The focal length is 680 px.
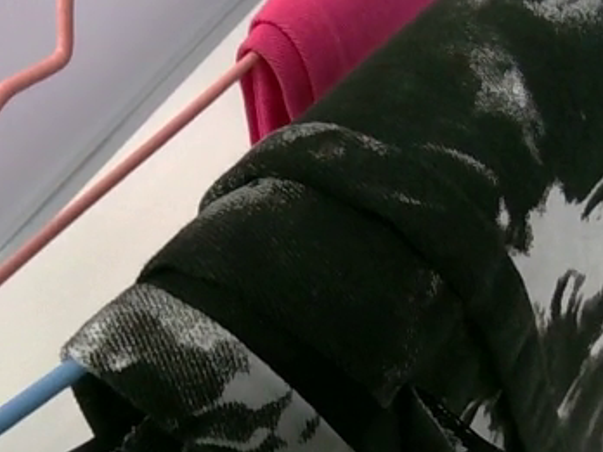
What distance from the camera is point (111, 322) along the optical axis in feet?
0.361

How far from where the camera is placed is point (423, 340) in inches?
5.15

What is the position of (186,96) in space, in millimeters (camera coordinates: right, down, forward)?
(-113, -126, 687)

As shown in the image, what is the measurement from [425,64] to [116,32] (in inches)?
24.97

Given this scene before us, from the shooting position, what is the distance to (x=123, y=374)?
0.344ft

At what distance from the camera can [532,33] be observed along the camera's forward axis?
16.0cm

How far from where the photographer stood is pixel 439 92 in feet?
0.491

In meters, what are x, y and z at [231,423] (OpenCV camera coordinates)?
(-0.012, 0.033, 0.110)

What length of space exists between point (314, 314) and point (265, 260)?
0.013 m

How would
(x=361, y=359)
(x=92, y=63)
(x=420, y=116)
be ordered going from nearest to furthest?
1. (x=361, y=359)
2. (x=420, y=116)
3. (x=92, y=63)

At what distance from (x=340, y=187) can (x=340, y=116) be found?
0.069 ft

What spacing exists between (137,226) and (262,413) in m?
0.506

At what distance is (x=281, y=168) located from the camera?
135 millimetres

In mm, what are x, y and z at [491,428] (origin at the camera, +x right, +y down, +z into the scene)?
(47, 50, 162)

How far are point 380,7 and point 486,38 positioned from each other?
14.6 centimetres

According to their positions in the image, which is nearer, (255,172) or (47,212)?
(255,172)

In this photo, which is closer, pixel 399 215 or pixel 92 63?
pixel 399 215

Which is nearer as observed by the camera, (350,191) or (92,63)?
(350,191)

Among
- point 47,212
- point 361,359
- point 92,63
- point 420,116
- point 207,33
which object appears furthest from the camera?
point 207,33

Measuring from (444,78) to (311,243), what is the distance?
5.3 cm

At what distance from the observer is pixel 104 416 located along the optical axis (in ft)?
0.370

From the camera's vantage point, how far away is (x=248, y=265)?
0.119m

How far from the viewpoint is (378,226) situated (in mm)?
131
